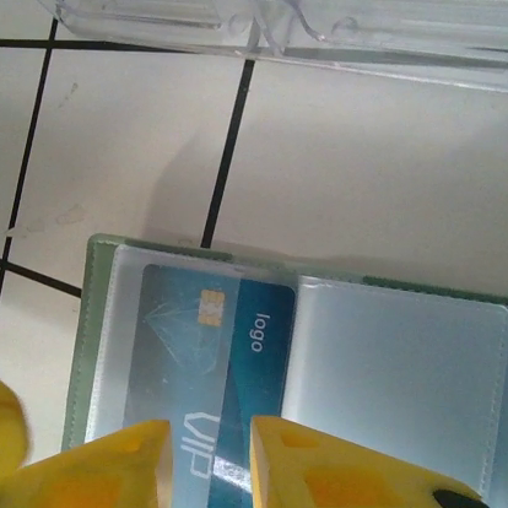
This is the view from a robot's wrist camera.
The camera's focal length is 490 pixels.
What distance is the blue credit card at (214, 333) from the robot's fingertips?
6.2 cm
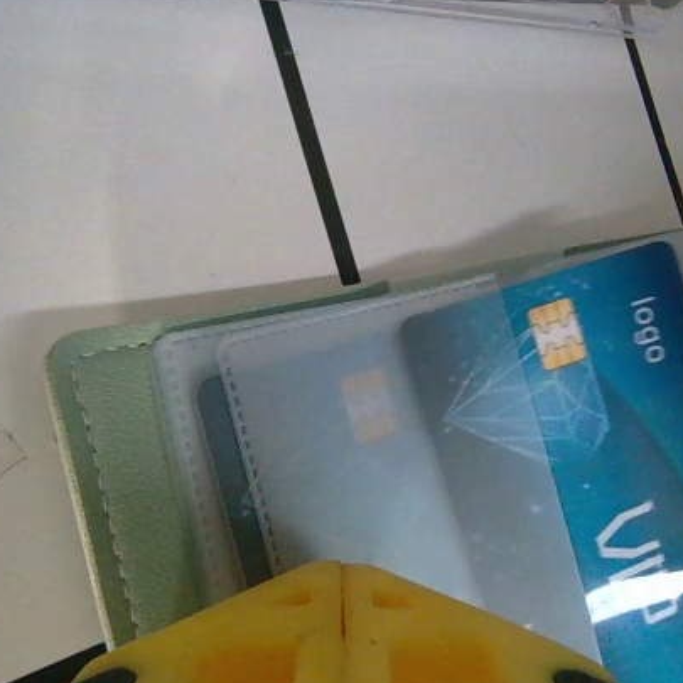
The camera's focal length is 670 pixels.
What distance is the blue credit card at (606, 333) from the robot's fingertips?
6.4 cm
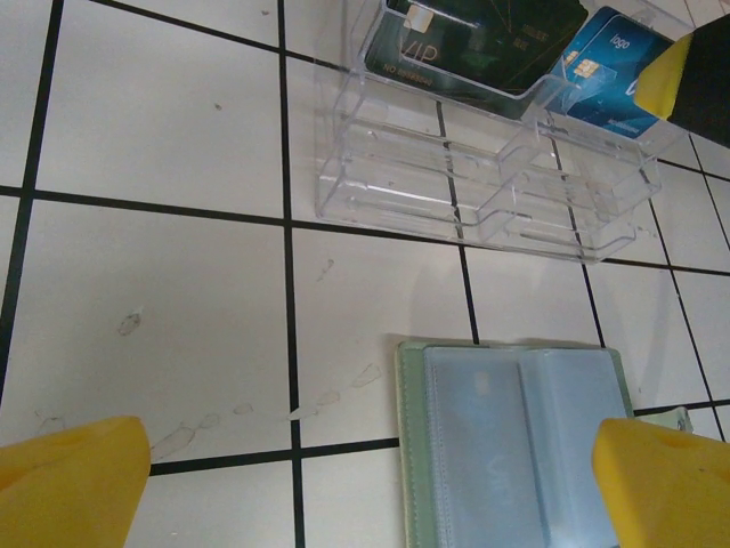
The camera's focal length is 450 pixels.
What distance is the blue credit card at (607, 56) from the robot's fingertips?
22.2 cm
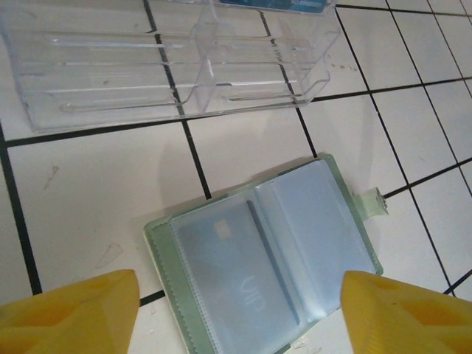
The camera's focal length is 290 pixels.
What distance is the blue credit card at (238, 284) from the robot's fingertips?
8.4 cm
